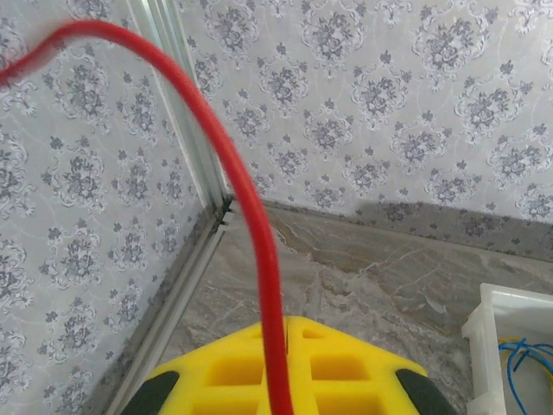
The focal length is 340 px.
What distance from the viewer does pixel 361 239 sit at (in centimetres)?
54.0

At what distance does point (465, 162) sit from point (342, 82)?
186 mm

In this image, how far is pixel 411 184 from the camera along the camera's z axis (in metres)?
0.478

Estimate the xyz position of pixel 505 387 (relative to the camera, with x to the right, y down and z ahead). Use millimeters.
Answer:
(262, 209, 389)

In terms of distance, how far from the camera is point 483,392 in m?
0.363

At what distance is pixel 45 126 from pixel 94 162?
0.217 feet

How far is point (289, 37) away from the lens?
0.373m

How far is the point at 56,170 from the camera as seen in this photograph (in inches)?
12.49

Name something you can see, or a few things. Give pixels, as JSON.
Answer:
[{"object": "red cable", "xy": [251, 207]}]

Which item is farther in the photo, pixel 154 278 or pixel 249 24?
pixel 154 278

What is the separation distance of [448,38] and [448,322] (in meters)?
0.344

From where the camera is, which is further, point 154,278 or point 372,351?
point 154,278

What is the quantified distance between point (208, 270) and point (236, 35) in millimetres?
330

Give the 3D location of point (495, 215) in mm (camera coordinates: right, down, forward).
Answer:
(303, 11, 475)

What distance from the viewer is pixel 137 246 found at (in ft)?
1.500

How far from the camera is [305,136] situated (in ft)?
1.549

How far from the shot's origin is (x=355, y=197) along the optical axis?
533 mm

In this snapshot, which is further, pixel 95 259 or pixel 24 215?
pixel 95 259
